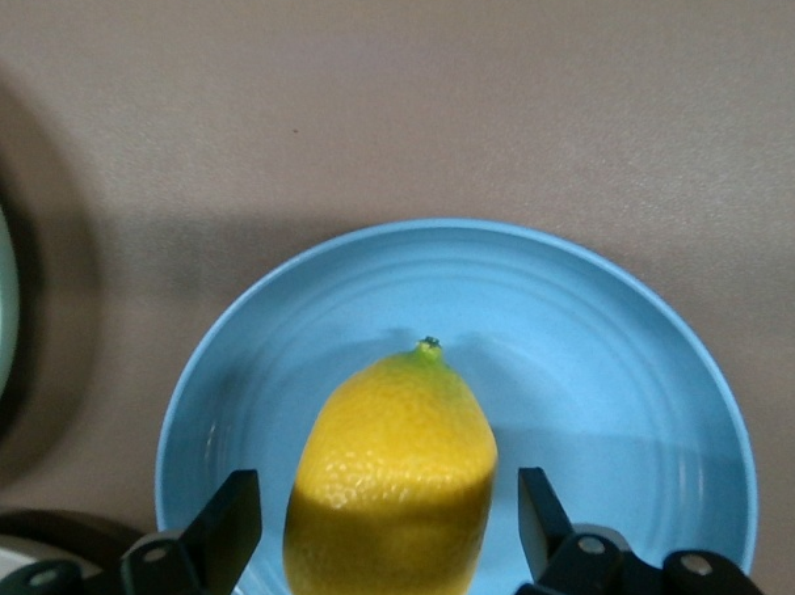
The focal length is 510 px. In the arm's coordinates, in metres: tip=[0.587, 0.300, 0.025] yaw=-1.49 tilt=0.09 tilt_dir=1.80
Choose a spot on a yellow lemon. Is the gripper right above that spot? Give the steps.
Yellow lemon: at (392, 479)
Going straight down, the gripper lands at: (389, 481)
Offset right in the picture ≈ 0.006 m
Offset up in the picture ≈ 0.018 m
Picture right, in the arm's axes = (cos(yaw), sin(yaw)) = (cos(-1.49), sin(-1.49)) = (0.081, -0.997)
Picture up, in the arm's axes = (-sin(yaw), cos(yaw)) = (0.997, 0.081)
Move = offset right × picture right + offset up × picture up = 0.006 × (0.081, -0.997) + 0.018 × (0.997, 0.081) = (0.018, -0.005) m
Goal = tip + move = (0.587, 0.300) + (0.018, -0.005) = (0.605, 0.295) m
Length of the move = √(0.018² + (-0.005)²) = 0.019 m
Lined up (within 0.02 m)? 0.019 < 0.02, so yes
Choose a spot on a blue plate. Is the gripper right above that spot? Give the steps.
Blue plate: at (630, 361)
Going straight down, the gripper lands at: (389, 481)
Offset right in the picture ≈ 0.080 m
Offset up in the picture ≈ 0.037 m
Picture right, in the arm's axes = (cos(yaw), sin(yaw)) = (cos(-1.49), sin(-1.49)) = (0.081, -0.997)
Picture up, in the arm's axes = (-sin(yaw), cos(yaw)) = (0.997, 0.081)
Move = offset right × picture right + offset up × picture up = 0.080 × (0.081, -0.997) + 0.037 × (0.997, 0.081) = (0.043, -0.077) m
Goal = tip + move = (0.587, 0.300) + (0.043, -0.077) = (0.630, 0.223) m
Length of the move = √(0.043² + (-0.077)²) = 0.088 m
Lined up (within 0.02 m)? 0.088 ≥ 0.02, so no
